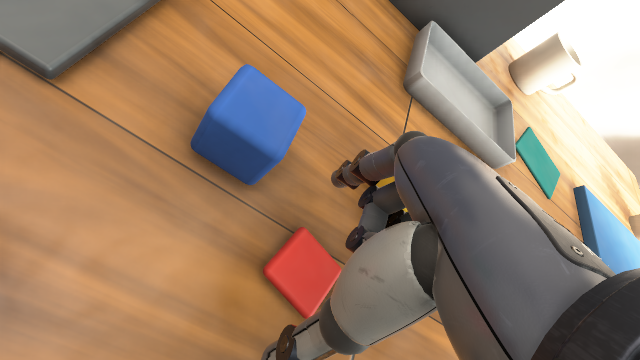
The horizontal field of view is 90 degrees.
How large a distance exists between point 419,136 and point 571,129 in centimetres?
78.2

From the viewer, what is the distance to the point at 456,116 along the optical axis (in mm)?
383

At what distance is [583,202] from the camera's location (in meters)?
0.55

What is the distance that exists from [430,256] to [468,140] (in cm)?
35.6

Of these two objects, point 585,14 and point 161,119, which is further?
point 585,14

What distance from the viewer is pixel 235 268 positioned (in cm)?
19.6

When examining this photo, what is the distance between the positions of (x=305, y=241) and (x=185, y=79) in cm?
14.0

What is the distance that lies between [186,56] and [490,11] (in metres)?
0.39

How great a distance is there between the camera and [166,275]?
17.5 centimetres

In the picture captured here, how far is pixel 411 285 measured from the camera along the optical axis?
93 millimetres

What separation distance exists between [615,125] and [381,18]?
1808mm

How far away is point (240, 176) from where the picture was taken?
8.29 inches

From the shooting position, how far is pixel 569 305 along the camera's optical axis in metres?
0.07

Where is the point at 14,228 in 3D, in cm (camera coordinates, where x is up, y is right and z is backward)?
(-2.2, -14.0, -14.8)

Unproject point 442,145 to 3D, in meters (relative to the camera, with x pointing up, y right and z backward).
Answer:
(0.013, 0.046, -0.120)

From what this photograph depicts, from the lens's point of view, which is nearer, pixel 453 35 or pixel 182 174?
pixel 182 174

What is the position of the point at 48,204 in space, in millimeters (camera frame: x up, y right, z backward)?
(-12, -133, -158)

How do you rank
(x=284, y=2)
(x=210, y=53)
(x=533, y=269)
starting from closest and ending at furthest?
(x=533, y=269)
(x=210, y=53)
(x=284, y=2)

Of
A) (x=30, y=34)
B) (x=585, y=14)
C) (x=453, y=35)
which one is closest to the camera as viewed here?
(x=30, y=34)

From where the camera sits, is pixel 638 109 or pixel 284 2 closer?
pixel 284 2

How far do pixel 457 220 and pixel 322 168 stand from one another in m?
0.18

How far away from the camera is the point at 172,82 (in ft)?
0.72

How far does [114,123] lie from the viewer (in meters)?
0.19
